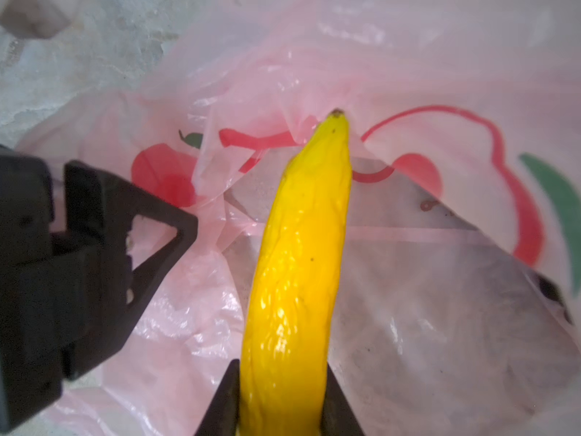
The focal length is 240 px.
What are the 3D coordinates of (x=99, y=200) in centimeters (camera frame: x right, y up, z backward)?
(-6.4, 0.5, -8.0)

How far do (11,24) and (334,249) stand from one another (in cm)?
30.8

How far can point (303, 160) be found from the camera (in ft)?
0.264

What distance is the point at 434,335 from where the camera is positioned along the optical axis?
0.569ft

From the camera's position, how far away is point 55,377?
2.73 inches

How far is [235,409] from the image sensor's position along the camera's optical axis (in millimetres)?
66

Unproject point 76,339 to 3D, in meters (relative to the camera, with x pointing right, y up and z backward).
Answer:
(-0.069, -0.036, -0.073)

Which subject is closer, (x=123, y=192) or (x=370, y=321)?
(x=123, y=192)

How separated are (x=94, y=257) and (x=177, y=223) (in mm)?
47

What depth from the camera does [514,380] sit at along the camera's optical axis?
0.171m

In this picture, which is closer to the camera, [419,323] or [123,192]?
[123,192]

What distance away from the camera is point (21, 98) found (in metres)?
0.190

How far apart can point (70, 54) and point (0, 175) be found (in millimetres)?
203

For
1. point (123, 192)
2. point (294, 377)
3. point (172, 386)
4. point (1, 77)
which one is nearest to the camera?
point (294, 377)

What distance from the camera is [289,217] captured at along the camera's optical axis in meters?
0.074

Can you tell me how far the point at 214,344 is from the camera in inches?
6.56

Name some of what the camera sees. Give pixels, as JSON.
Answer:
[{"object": "crinkly pink plastic bag", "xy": [434, 75]}]
